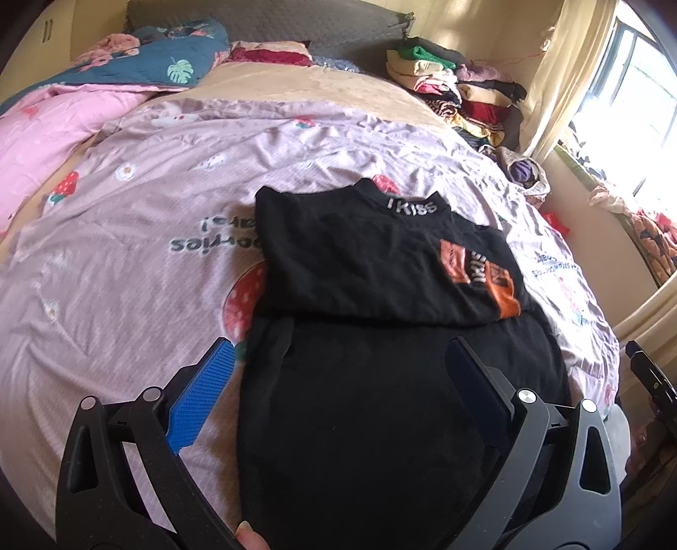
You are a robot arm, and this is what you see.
How far into the scene is the black shirt at pixel x=381, y=296, counting from the camera, in centimetres?
24.0
Out of the spot at pixel x=369, y=457 and the bed at pixel x=148, y=220, which is closer in?
spot at pixel x=369, y=457
I want to know how far the spot at pixel x=345, y=274 is from the camera. Answer in centimetres.
24.8
The spot at pixel x=263, y=304 and the spot at pixel x=422, y=409: which is further from the camera?
spot at pixel x=263, y=304
What distance separates the spot at pixel x=152, y=179 from the camera, in centimetres?
27.5
Find the distance between the spot at pixel x=463, y=412 and the camera. Answer in centimetres.
19.5
What's the z-distance of the spot at pixel x=461, y=102 from the camera, in centimetres?
133.4
